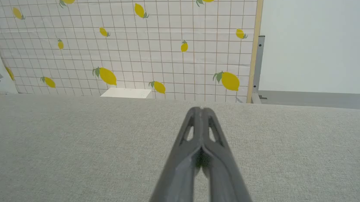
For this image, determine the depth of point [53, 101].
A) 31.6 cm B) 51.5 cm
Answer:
B)
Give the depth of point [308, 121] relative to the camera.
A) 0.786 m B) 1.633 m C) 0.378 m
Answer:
C)
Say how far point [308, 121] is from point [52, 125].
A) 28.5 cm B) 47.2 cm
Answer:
B)
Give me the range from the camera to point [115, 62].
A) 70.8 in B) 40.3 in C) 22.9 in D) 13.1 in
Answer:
B)
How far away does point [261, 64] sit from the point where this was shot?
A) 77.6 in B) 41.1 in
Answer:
B)
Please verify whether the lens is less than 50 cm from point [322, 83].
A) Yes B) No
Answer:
B)
